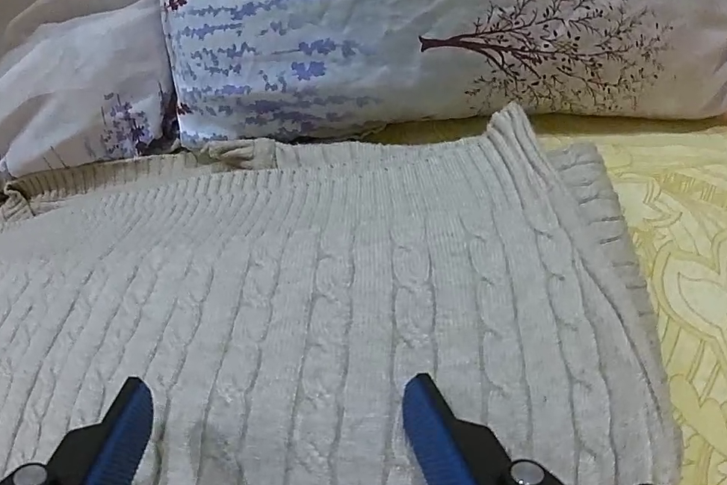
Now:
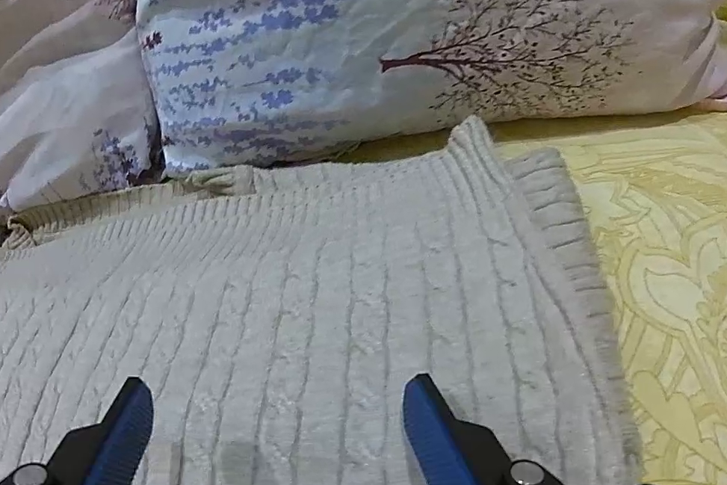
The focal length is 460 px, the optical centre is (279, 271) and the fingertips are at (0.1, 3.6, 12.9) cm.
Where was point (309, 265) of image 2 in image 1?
[344, 245]
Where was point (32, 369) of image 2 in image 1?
[25, 349]
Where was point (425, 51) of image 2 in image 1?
[467, 34]
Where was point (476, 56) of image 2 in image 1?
[518, 44]
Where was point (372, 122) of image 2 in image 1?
[406, 103]
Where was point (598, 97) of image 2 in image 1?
[631, 98]
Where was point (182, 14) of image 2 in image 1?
out of view
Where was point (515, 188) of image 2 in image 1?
[559, 180]
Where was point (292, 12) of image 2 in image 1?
out of view
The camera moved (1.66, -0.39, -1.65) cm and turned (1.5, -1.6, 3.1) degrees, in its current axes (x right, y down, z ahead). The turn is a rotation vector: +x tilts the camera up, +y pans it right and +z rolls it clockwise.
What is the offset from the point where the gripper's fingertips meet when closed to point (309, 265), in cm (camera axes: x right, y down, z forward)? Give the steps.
Same point in image 1: (344, 245)
Lens distortion: small
Corrected for the turn = (344, 245) rotated by (-1.5, 1.6, -3.1) degrees = (356, 253)
Disparity in x = 356 - 309 = 47 px
Pixels from centre = 356 - 279 = 77 px
Depth = (focal length * move right - pixels from centre * move ahead) / disparity = (460 * 1.66 - 77 * (-1.65)) / 47 = (763.6 - (-127.05)) / 47 = 890.65 / 47 = 18.9 cm
Right of the camera = (x - centre x) * depth / focal length = (309 - 279) * 18.9 / 460 = 1.2 cm
Down from the camera = (y - centre y) * depth / focal length = (265 - 271) * 18.9 / 460 = -0.2 cm
Offset = (right, down, depth) - fingertips = (1.2, -0.2, 18.9) - (0.1, 3.6, 12.9) = (1.1, -3.8, 6.0) cm
Would the fingertips close on that exact spot? no
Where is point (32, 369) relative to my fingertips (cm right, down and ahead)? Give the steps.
Same point in image 1: (25, 349)
Lens distortion: too large to triangulate
Depth by eye ≈ 19.3 cm
Right of the camera ≈ -11.8 cm
Down from the camera ≈ 4.7 cm
Offset = (right, down, depth) - fingertips = (-11.8, 4.7, 19.3) - (0.1, 3.6, 12.9) = (-11.9, 1.1, 6.4) cm
Would the fingertips close on that exact spot? no
